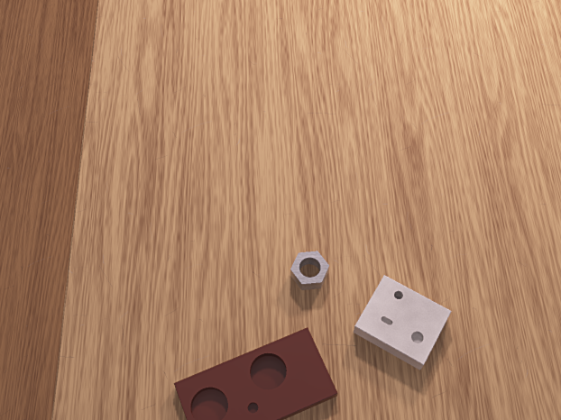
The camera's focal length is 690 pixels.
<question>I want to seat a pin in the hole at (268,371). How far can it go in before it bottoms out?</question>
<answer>~1 cm</answer>
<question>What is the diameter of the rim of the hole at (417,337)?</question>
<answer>~1 cm</answer>
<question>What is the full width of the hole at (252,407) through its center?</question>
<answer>~1 cm</answer>
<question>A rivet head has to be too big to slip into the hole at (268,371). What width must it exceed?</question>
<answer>~3 cm</answer>
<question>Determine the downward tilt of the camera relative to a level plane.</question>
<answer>~63°</answer>
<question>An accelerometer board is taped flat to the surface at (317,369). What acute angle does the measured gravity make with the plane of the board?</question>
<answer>~90°</answer>
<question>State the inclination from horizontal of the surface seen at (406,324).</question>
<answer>~0°</answer>
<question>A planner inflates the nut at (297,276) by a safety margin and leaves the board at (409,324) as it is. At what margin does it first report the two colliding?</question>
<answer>~5 cm</answer>
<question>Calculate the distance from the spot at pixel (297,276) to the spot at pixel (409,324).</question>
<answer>~11 cm</answer>
